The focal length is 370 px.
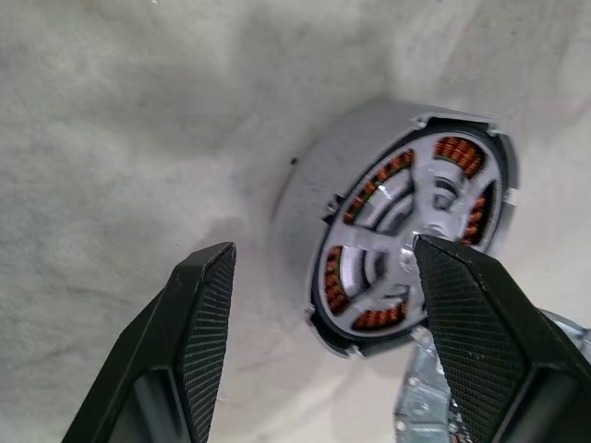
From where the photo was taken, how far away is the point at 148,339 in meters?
0.063

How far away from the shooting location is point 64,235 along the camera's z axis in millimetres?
97

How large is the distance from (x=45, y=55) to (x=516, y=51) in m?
0.172

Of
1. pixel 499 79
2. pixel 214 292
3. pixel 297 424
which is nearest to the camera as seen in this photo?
pixel 214 292

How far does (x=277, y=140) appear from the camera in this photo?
0.373 feet

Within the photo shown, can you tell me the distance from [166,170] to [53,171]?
2.8cm

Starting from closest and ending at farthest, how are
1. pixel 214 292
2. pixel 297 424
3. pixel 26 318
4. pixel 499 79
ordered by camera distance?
pixel 214 292 < pixel 26 318 < pixel 499 79 < pixel 297 424

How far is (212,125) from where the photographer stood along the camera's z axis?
0.104m

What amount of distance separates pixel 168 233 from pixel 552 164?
0.209 m

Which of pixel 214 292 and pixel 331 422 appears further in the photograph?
pixel 331 422

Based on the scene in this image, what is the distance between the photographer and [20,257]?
9.4 cm

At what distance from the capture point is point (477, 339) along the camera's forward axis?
2.80 inches

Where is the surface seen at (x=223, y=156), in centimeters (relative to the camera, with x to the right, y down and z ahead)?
(-2.0, -1.9, 10.9)

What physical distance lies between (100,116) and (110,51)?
0.052 ft

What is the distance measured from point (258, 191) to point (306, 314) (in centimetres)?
4.4

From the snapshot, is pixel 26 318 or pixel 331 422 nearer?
pixel 26 318

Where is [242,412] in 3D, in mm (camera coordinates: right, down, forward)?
(-21, 85, 158)

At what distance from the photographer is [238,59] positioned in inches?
3.94

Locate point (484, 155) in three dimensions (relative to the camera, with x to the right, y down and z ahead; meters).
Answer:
(0.069, -0.023, 0.127)

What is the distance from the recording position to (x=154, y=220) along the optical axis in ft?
0.350

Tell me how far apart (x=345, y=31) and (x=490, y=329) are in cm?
9.4

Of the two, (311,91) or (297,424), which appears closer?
(311,91)

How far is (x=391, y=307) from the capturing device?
0.134 meters
